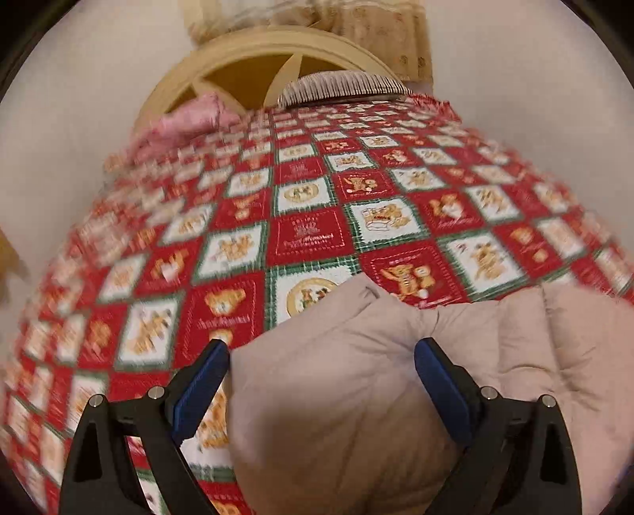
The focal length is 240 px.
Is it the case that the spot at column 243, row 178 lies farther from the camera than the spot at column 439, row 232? Yes
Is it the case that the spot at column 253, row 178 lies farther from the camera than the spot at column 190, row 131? No
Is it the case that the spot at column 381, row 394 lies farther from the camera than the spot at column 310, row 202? No
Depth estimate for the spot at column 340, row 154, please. 43.0 cm
